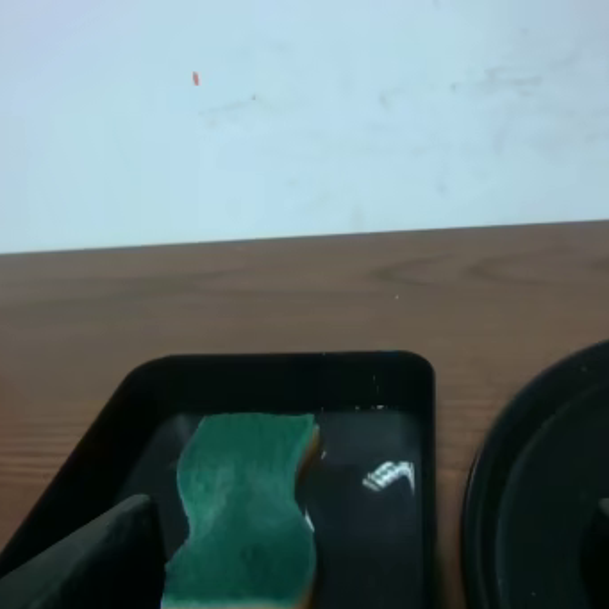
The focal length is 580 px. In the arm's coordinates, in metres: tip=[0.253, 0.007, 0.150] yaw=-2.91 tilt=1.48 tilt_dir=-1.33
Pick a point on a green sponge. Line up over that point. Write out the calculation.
Green sponge: at (240, 568)
Going straight down, the gripper lands: below the image
Error right in the image ≈ -0.064 m
Error up in the image ≈ 0.088 m
Image right, in the arm's axes = (cos(yaw), sin(yaw)) = (cos(-2.91), sin(-2.91)) = (-0.973, -0.230)
Image up, in the arm's axes = (-sin(yaw), cos(yaw)) = (0.230, -0.973)
Move = error right * image right + error up * image up = -0.064 * (-0.973, -0.230) + 0.088 * (0.230, -0.973) = (0.083, -0.071) m
New position = tip + move = (0.253, 0.007) + (0.083, -0.071) = (0.336, -0.064) m
Distance to move = sqrt(0.083^2 + (-0.071)^2) = 0.109 m
Lined up before the move (within 0.02 m)? 0.109 >= 0.02, so no
